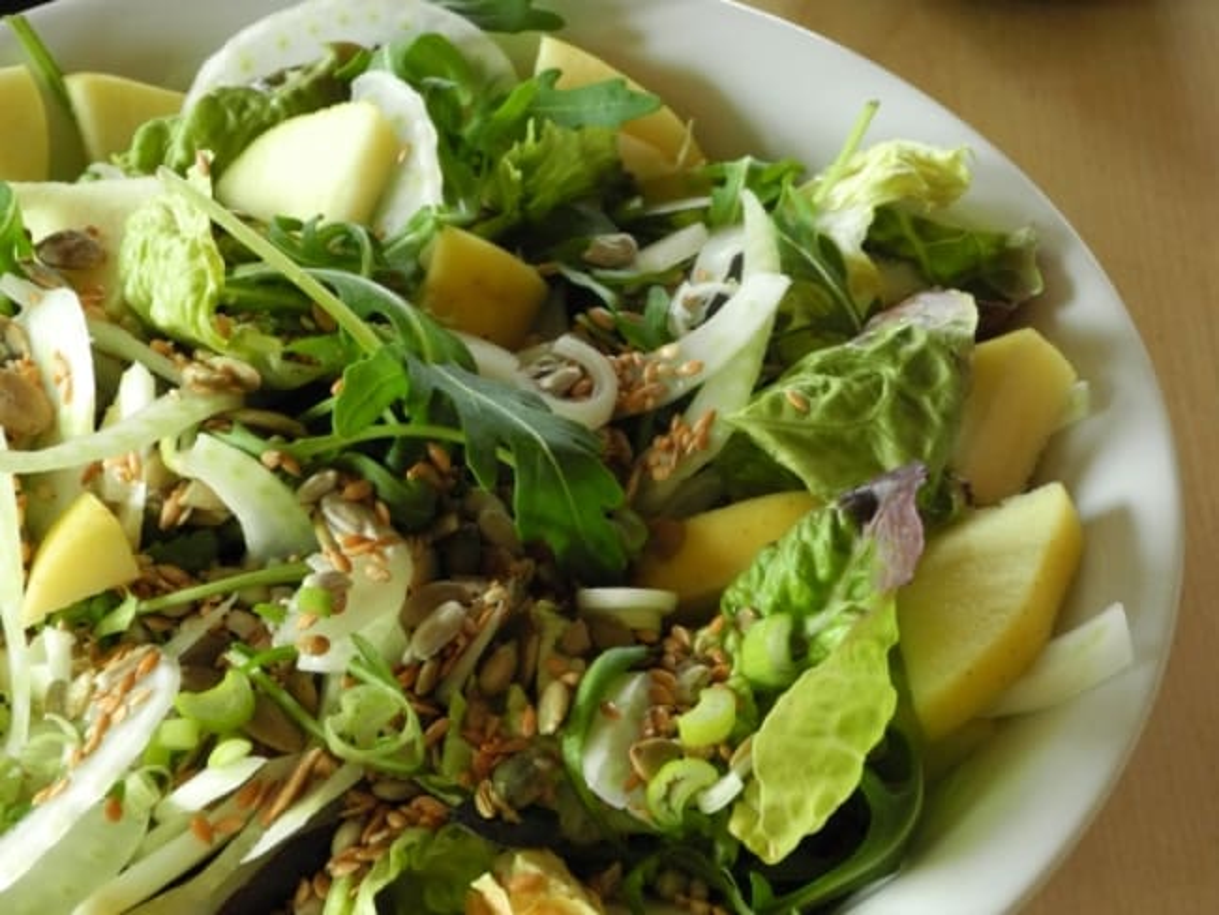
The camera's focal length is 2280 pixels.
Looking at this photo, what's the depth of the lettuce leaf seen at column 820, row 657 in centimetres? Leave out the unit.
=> 34.1
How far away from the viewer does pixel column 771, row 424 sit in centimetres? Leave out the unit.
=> 36.3
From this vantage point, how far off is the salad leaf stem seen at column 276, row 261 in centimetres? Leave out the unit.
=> 36.0
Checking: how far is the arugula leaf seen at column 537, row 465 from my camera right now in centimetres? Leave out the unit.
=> 35.4
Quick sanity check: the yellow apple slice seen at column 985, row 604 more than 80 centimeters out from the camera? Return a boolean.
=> false
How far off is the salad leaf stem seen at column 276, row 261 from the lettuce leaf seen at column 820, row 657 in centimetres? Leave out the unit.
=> 10.5
